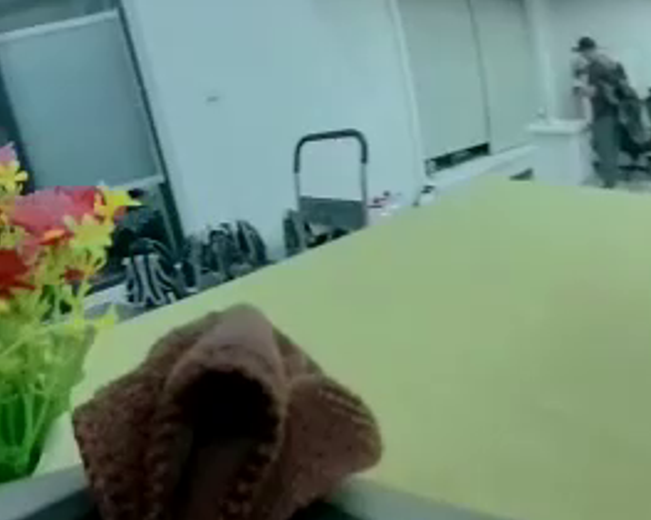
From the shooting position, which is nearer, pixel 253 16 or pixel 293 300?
pixel 293 300

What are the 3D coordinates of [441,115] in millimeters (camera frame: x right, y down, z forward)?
(1327, -1564, 4160)

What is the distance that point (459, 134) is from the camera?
444.1 cm

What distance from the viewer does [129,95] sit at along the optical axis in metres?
2.26

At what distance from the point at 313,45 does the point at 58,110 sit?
6.430 feet

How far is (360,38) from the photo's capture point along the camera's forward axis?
9.988ft

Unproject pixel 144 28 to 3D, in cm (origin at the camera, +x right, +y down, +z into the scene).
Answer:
(-102.6, -148.0, 193.6)

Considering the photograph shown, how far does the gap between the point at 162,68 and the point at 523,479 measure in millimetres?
2549

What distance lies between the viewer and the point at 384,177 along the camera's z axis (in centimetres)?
346.4

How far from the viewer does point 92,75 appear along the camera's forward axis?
6.765ft

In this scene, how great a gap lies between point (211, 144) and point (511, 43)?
15.696ft

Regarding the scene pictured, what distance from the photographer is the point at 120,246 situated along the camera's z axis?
264.3 cm

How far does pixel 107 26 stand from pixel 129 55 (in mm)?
268

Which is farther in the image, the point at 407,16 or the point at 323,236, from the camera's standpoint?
the point at 407,16

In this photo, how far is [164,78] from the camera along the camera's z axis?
208.7cm

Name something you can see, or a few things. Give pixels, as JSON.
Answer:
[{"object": "brown knitted cloth", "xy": [219, 424]}]

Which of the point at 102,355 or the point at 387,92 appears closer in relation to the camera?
the point at 102,355

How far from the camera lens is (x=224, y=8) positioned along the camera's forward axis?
2.24m
